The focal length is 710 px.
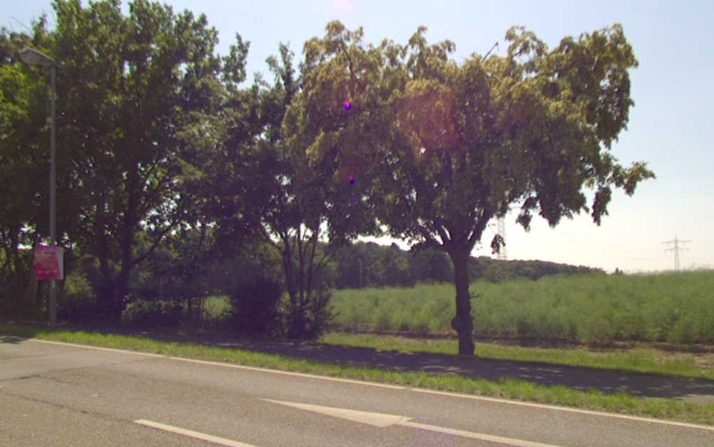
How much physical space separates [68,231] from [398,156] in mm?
12537

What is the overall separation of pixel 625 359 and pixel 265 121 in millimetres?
11150

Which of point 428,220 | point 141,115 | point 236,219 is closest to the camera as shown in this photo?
point 428,220

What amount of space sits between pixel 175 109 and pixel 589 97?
13.5 meters

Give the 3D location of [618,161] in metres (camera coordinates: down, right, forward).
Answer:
(-1.41, 6.14, 16.68)

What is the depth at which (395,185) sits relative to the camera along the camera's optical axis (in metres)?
15.6

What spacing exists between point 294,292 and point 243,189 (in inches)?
135

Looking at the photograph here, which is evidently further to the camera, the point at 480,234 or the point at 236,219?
the point at 236,219

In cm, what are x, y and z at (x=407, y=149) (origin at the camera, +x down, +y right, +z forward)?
(-155, 109, 1530)

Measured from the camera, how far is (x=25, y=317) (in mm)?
26179

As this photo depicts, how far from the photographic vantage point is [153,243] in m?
26.0

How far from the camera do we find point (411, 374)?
11.5 meters

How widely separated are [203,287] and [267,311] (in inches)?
118

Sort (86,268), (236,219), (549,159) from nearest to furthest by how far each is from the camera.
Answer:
(549,159) → (236,219) → (86,268)

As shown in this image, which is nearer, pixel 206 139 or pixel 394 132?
pixel 394 132

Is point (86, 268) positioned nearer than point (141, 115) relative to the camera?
No

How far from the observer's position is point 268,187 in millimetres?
17789

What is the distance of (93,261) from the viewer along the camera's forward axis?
25026 millimetres

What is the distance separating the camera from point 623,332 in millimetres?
20917

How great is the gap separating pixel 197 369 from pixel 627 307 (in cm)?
1703

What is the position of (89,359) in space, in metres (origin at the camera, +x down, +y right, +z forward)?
(2.14, -4.33, 11.29)

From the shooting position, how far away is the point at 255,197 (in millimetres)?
17737

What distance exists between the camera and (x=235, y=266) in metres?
22.7
